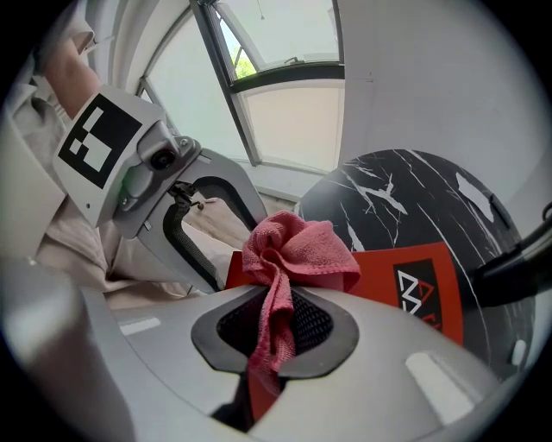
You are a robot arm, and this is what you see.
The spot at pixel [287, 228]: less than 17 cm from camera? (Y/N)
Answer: Y
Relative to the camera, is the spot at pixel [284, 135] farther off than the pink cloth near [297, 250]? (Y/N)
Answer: Y
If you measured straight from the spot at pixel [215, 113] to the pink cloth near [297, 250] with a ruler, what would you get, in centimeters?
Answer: 167.8
